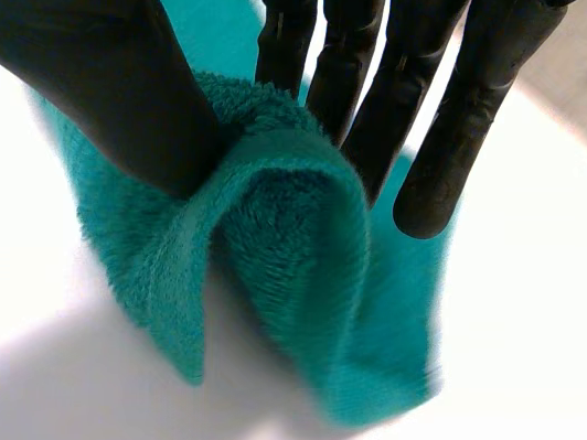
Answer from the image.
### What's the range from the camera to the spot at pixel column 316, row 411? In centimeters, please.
15.7 cm.

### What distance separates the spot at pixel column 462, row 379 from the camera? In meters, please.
0.197 m.

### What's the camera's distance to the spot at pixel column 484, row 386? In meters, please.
0.200 m.

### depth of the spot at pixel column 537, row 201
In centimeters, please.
38.8 cm.

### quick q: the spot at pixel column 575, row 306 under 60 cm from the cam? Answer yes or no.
Yes.

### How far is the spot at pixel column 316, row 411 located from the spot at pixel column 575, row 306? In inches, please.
8.9 in.

